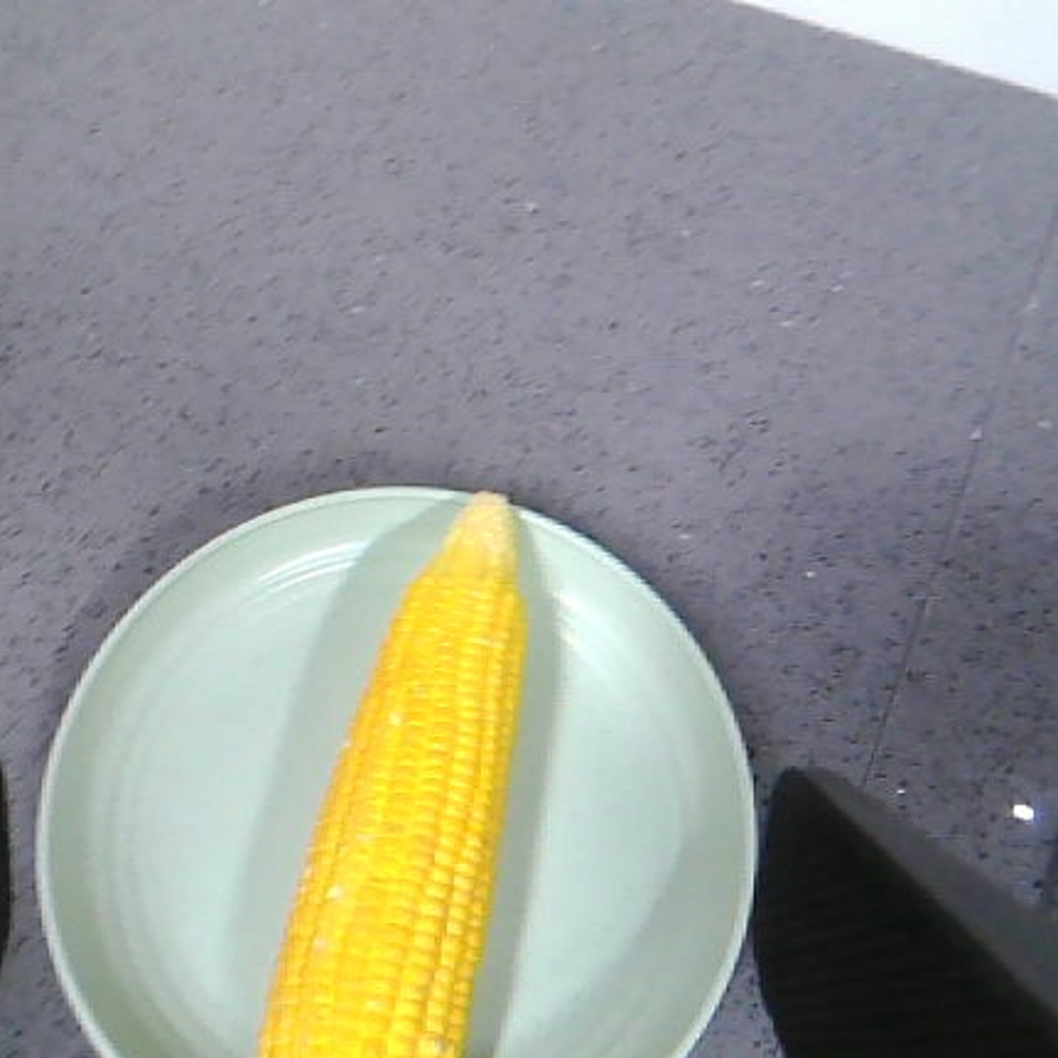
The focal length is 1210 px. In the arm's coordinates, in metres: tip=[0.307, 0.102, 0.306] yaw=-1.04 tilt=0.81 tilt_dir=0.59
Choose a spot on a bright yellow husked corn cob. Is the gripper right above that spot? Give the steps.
Bright yellow husked corn cob: at (371, 995)
Spot straight below the gripper: (426, 1012)
Offset right in the picture ≈ -0.013 m
Offset up in the picture ≈ 0.003 m
Picture right, in the arm's axes = (cos(yaw), sin(yaw)) = (cos(-1.04), sin(-1.04)) = (0.506, -0.862)
Picture up, in the arm's axes = (-sin(yaw), cos(yaw)) = (0.862, 0.506)
Move = offset right × picture right + offset up × picture up = -0.013 × (0.506, -0.862) + 0.003 × (0.862, 0.506) = (-0.004, 0.013) m
New position = tip + move = (0.307, 0.102) + (-0.004, 0.013) = (0.303, 0.115) m
Length of the move = √((-0.004)² + 0.013²) = 0.014 m
Lined up (within 0.02 m)? 0.014 < 0.02, so yes
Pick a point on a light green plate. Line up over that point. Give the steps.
Light green plate: at (207, 718)
Spot straight below the gripper: (426, 1012)
Offset right in the picture ≈ -0.067 m
Offset up in the picture ≈ 0.086 m
Picture right, in the arm's axes = (cos(yaw), sin(yaw)) = (cos(-1.04), sin(-1.04)) = (0.506, -0.862)
Picture up, in the arm's axes = (-sin(yaw), cos(yaw)) = (0.862, 0.506)
Move = offset right × picture right + offset up × picture up = -0.067 × (0.506, -0.862) + 0.086 × (0.862, 0.506) = (0.040, 0.101) m
New position = tip + move = (0.307, 0.102) + (0.040, 0.101) = (0.347, 0.203) m
Length of the move = √(0.040² + 0.101²) = 0.109 m
Lined up to begin with (within 0.02 m)? 0.109 ≥ 0.02, so no
